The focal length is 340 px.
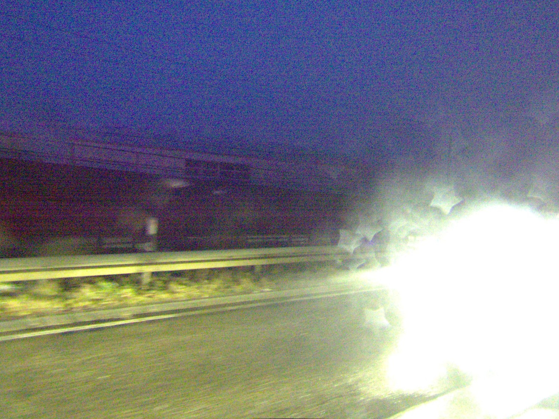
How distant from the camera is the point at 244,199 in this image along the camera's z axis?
61.2ft

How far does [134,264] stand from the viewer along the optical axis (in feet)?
17.4

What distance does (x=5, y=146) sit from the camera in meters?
19.5

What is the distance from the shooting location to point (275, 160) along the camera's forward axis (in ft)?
86.7

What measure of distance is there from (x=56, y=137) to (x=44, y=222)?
4798 mm

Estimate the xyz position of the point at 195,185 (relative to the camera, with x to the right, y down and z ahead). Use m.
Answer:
(-3.98, -1.11, 16.59)

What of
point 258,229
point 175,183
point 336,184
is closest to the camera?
point 175,183

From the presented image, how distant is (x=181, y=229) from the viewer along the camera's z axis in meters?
23.7

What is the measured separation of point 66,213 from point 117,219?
8.93 feet

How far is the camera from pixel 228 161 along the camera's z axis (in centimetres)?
2497

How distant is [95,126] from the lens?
21121mm

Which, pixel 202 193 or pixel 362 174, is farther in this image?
pixel 362 174

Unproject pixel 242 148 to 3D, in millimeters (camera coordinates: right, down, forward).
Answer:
(-2693, -4298, 25376)

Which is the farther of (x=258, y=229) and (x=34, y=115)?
(x=258, y=229)

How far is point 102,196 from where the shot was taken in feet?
54.5

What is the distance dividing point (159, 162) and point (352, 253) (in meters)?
18.6

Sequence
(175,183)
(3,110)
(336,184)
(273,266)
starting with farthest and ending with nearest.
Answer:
(336,184) → (3,110) → (175,183) → (273,266)

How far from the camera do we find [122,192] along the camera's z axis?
16.5 m

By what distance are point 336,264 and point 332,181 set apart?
21794mm

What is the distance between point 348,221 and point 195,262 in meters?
21.0

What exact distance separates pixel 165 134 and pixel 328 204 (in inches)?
455

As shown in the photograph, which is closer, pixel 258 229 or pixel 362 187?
pixel 258 229

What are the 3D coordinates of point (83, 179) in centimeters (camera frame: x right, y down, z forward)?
(-809, -119, 1452)
